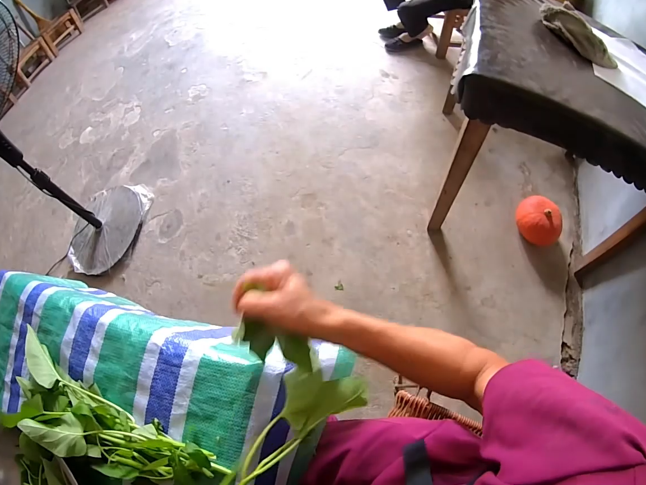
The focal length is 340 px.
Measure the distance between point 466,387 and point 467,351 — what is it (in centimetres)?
4.1

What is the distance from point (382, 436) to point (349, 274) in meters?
0.687

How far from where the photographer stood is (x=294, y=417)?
336 mm

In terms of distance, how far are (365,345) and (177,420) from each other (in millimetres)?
296

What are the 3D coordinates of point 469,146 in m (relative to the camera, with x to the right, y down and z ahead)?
(0.321, -0.226, 0.706)

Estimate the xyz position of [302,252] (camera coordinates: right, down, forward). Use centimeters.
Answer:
(-6.7, 3.1, 112.7)

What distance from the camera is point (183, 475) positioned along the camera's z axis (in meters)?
0.327

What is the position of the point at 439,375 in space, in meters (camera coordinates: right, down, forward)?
(0.121, 0.138, 0.326)

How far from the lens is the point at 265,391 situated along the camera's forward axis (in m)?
0.419

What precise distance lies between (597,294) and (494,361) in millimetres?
907

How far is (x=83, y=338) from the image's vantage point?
0.458 meters

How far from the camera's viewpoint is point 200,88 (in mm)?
1546

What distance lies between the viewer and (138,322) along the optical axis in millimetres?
477

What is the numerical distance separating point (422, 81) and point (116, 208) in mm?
1467

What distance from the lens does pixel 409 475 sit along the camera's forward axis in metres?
0.320

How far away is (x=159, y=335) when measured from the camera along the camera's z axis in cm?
46.4

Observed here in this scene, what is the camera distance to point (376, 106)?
140.1cm
